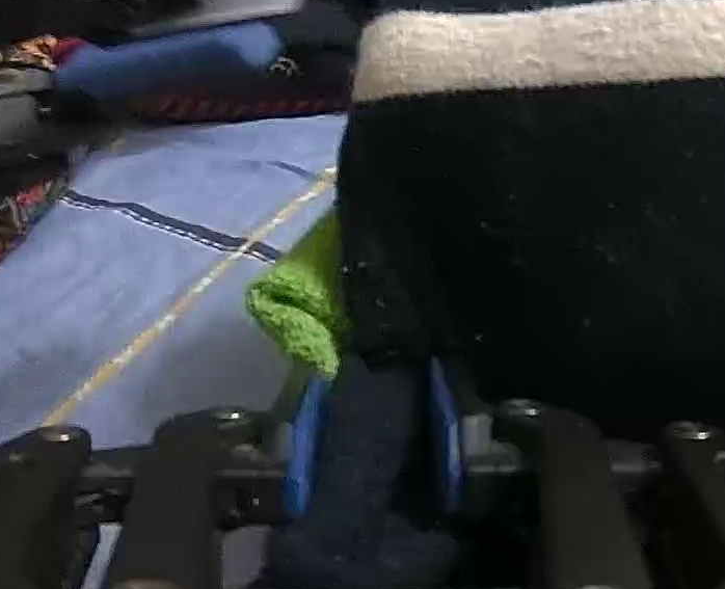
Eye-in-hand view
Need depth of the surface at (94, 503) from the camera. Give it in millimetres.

That's 89mm.

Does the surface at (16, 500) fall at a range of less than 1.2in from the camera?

no

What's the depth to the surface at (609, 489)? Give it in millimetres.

About 81mm from the camera.

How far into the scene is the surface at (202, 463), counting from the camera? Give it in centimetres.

The depth is 9.1cm.

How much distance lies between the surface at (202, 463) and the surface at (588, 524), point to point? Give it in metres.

The distance is about 0.046m.

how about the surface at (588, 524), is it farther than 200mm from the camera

no

